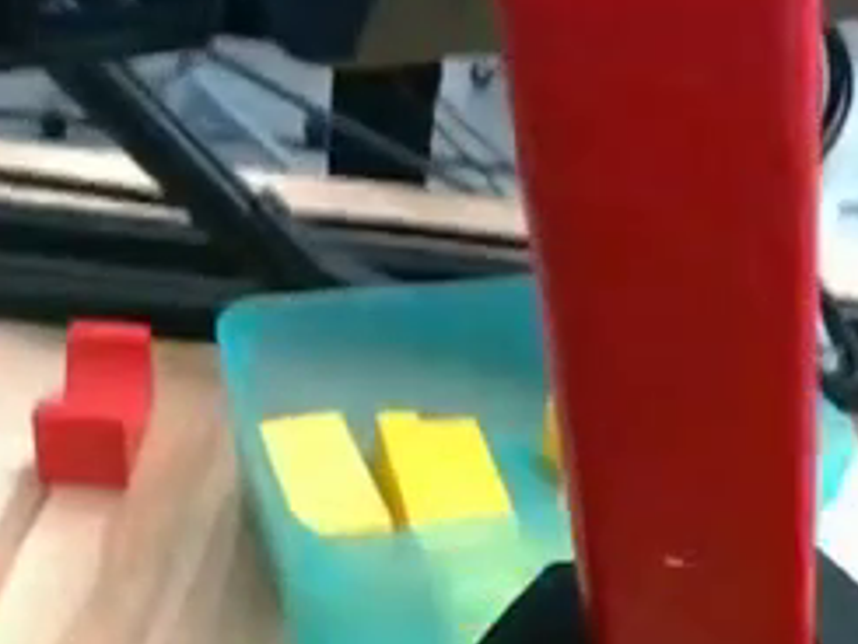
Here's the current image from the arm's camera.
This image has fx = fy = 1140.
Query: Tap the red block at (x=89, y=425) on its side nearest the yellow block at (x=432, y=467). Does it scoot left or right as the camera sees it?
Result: left
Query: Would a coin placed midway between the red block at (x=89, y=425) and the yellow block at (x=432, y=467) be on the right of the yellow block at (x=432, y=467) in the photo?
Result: no
